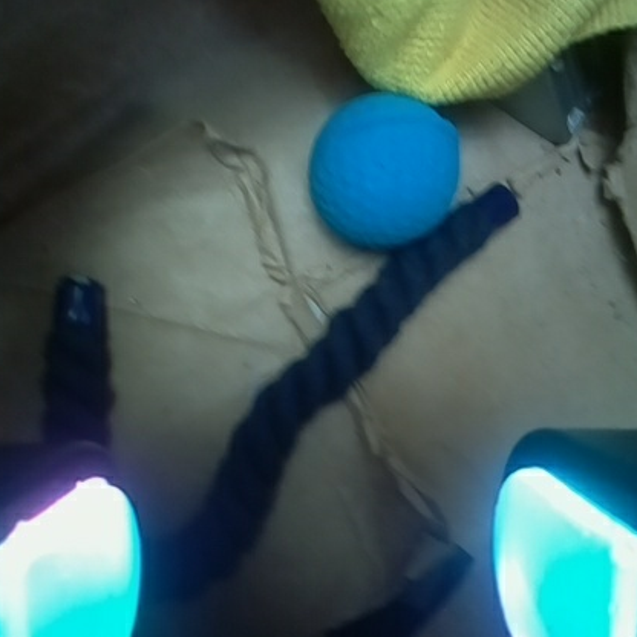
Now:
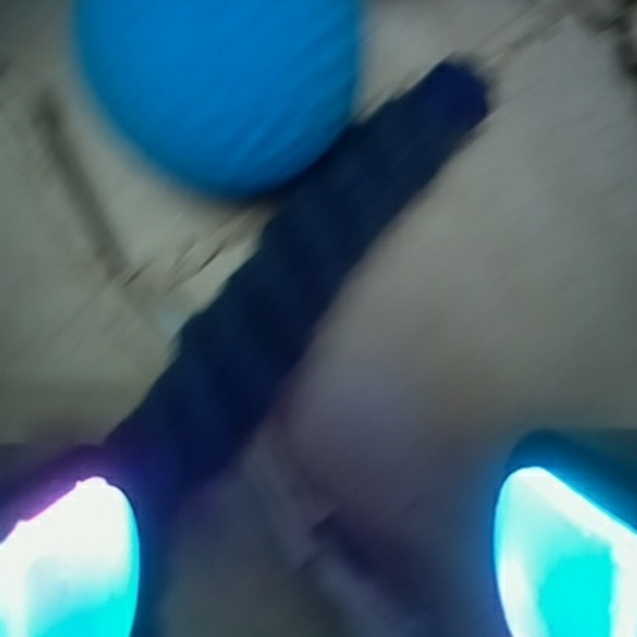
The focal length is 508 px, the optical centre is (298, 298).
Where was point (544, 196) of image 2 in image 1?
[539, 269]
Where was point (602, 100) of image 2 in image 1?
[582, 217]
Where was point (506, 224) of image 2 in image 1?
[514, 282]
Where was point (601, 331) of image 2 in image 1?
[560, 353]
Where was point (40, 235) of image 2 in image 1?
[247, 247]
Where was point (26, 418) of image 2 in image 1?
[222, 354]
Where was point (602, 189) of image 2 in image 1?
[573, 270]
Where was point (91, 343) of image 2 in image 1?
[267, 315]
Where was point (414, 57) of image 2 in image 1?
[476, 175]
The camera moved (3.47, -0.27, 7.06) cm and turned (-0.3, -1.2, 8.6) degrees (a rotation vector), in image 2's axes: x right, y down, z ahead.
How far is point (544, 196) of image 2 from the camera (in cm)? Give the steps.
Same point in image 1: (539, 269)
Lens distortion: small
Corrected for the turn = (539, 269) rotated by (0.3, 1.2, -8.6) degrees = (545, 229)
Parallax in y = 229 − 196 = 33 px
Pixels from centre = 229 − 298 = -69 px
Depth = (focal length × move down − pixels from centre × move ahead) ÷ parallax = (508 × (-0.27) − (-69) × 7.06) ÷ 33 = (-137.16 − (-487.14)) ÷ 33 = 349.98 ÷ 33 = 10.6 cm
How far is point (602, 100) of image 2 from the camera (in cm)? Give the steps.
Same point in image 1: (582, 217)
Lens distortion: too large to triangulate
Estimated depth ≈ 10.3 cm
